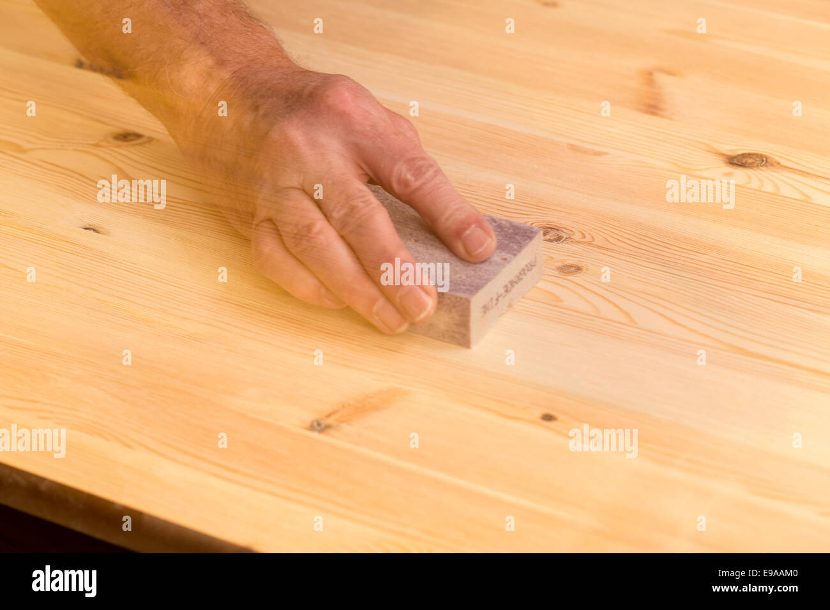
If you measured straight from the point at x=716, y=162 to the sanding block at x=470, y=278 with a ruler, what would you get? About 179 mm apart.
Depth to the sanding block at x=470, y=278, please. Close to 569 mm.
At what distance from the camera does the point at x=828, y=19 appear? Somewhere near 807 mm.
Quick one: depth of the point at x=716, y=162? Around 676 mm.
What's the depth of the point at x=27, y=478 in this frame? About 527 mm.
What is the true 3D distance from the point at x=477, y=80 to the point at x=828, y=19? About 231 mm, straight-line.
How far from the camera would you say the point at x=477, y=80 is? The point at x=477, y=80 sits about 748 mm away.
